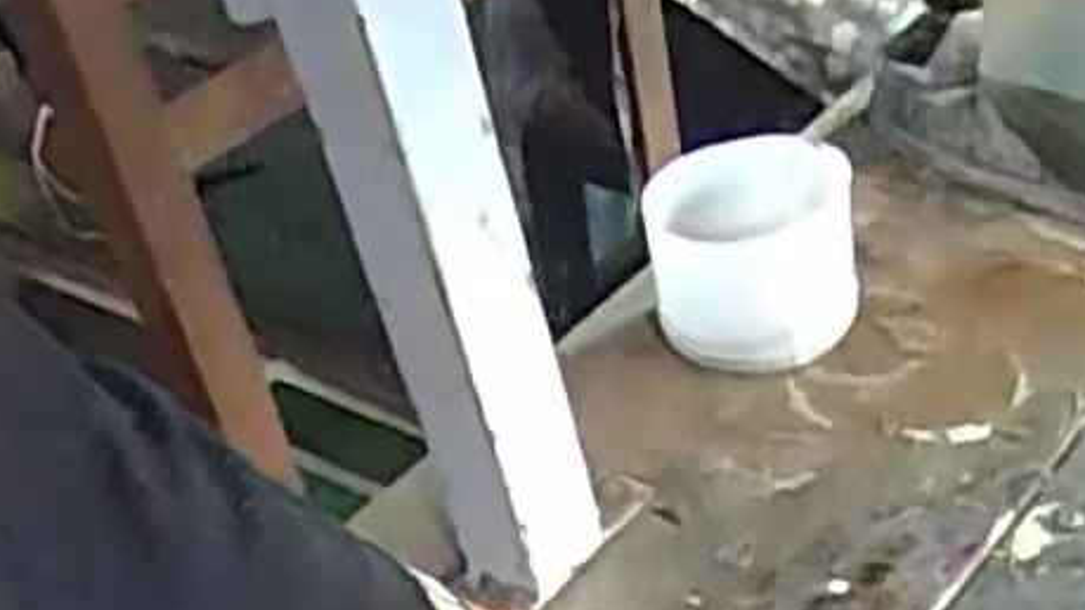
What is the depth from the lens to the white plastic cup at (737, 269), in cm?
69.8
